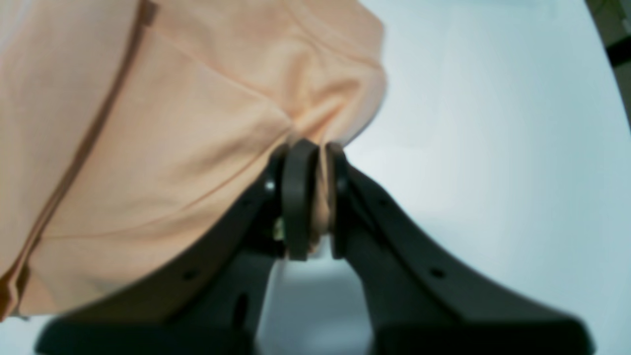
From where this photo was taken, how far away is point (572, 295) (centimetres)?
Roughly 13.5 cm
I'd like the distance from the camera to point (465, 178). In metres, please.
Roughly 0.141 m
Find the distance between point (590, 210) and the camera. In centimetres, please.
Roughly 13.8 cm
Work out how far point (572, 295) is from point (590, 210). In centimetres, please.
Roughly 4.5 cm
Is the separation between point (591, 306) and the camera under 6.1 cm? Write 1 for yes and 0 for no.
0
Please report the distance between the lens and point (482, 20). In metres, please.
Roughly 0.146 m
